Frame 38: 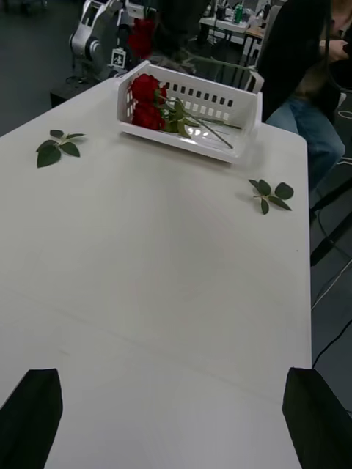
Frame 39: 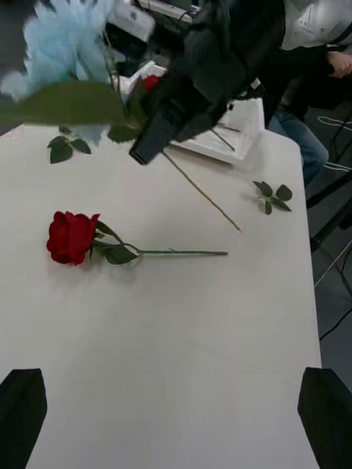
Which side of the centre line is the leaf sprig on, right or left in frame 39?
right
